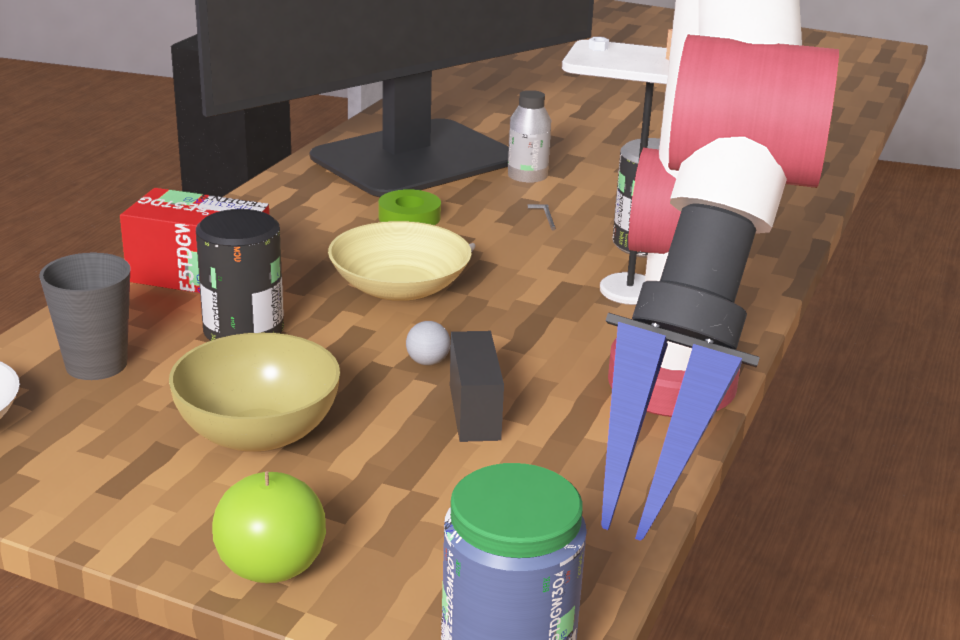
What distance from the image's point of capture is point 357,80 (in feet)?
4.956

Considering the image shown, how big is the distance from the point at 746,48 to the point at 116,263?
599 mm

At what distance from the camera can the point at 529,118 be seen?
60.30 inches

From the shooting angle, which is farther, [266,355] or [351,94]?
[351,94]

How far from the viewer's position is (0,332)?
2.778 metres

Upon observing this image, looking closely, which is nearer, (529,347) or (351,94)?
(529,347)

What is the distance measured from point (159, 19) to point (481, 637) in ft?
12.281

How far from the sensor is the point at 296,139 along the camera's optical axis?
3835 mm

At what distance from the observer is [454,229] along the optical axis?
1.439 meters

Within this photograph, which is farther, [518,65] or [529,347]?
[518,65]

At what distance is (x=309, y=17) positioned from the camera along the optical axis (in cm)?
143.6

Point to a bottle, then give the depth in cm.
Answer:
[529,139], 153.9 cm

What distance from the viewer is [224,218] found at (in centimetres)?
117.8

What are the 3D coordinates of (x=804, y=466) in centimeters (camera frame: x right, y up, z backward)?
(60.3, -27.2, -244.1)

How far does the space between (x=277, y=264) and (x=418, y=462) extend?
24.8 centimetres

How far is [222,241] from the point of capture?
114.0 centimetres

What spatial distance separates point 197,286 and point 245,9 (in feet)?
1.025

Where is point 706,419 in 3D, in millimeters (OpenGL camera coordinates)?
(137, -60, -793)
